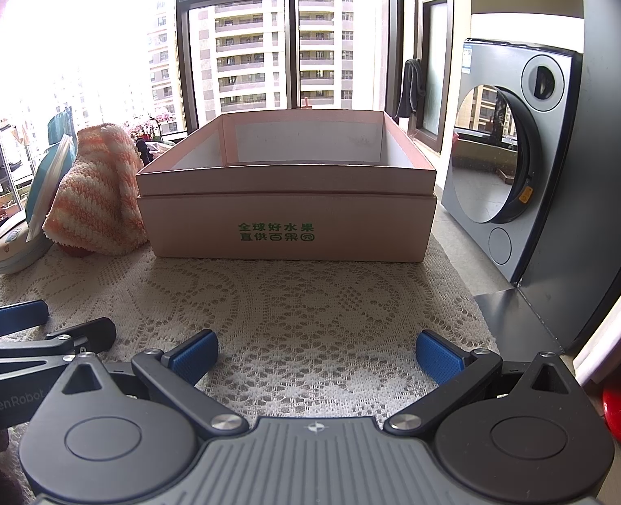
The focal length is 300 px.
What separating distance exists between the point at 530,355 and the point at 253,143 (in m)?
0.892

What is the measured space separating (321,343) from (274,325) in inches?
1.10

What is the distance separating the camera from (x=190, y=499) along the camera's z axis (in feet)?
0.102

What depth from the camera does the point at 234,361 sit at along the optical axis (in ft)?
0.467

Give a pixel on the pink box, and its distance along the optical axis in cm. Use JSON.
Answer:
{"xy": [288, 227], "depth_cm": 19.5}

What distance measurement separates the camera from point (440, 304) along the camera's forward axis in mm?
169

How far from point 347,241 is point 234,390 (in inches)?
4.51

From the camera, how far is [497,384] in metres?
0.073

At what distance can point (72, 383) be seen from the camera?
5.6cm

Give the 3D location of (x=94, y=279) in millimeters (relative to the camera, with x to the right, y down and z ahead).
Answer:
(-171, 20, 196)

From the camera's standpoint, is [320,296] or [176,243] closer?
[320,296]

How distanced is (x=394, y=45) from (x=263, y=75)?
0.875 meters

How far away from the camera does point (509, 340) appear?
73.1 centimetres

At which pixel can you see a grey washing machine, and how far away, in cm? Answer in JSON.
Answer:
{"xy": [516, 149], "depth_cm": 70.2}

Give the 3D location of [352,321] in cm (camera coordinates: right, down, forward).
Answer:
(2.3, 3.8, 16.2)

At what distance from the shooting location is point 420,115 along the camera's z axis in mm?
1597

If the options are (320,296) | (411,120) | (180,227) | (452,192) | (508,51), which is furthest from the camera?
(411,120)

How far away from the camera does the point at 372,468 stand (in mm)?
40

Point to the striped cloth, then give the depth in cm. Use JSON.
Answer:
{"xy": [97, 198], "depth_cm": 19.9}

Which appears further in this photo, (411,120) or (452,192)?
(411,120)
